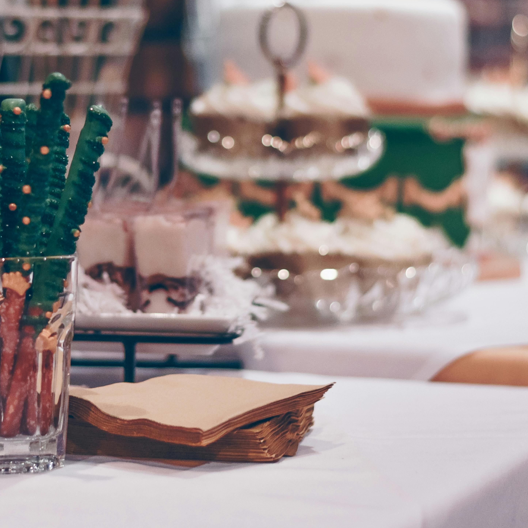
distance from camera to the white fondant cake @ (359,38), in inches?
Approximately 72.8 in.
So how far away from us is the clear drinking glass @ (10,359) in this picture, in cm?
It's about 101.8 cm away.
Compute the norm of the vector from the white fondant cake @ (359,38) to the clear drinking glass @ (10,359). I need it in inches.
Estimated: 36.0 in.
